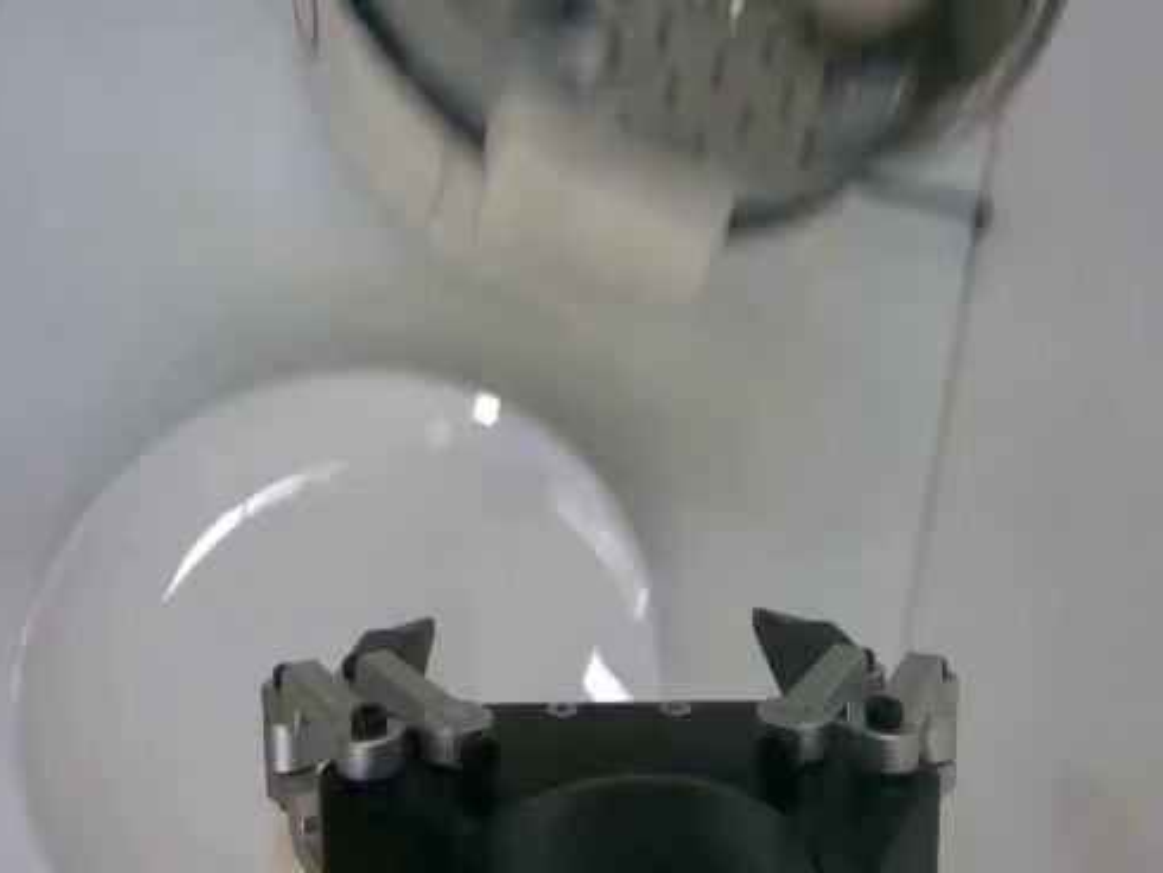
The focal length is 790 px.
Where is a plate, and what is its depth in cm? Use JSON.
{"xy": [157, 686], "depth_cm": 36.8}
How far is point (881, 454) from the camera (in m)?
0.519
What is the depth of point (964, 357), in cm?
53.2
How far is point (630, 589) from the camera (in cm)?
43.1
